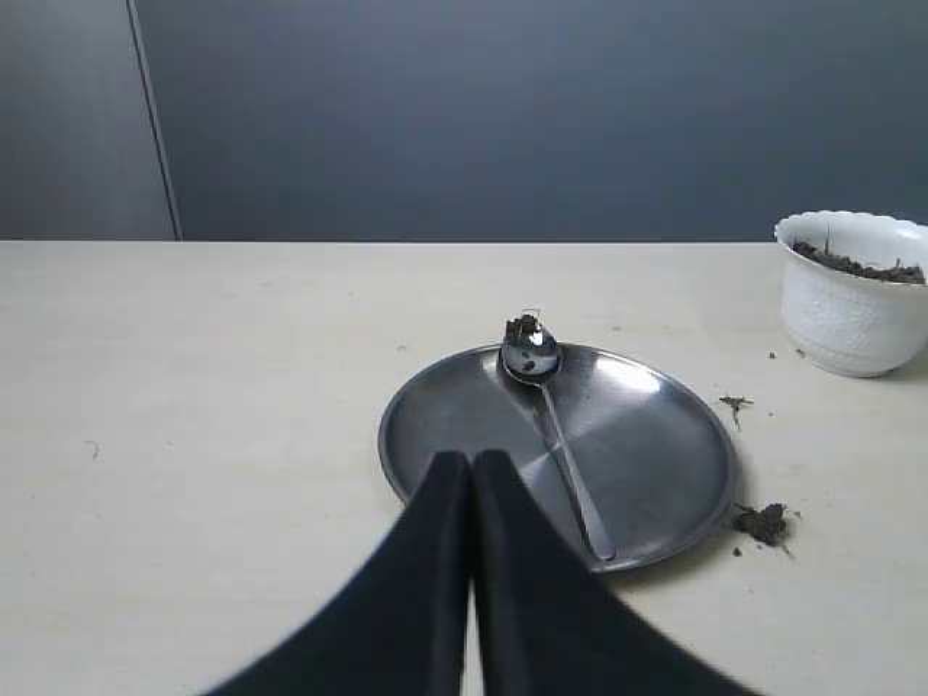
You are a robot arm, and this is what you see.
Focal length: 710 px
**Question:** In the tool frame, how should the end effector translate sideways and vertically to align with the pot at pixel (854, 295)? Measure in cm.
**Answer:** right 24.6cm, down 7.5cm

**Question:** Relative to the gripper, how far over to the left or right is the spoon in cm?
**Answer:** right 5.4cm

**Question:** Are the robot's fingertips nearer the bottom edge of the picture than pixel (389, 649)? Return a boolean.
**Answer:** false

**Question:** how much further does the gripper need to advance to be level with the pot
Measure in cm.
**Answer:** approximately 32.8cm

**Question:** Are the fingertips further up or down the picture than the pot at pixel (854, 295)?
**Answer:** down

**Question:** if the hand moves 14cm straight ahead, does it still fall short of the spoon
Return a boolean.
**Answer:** true

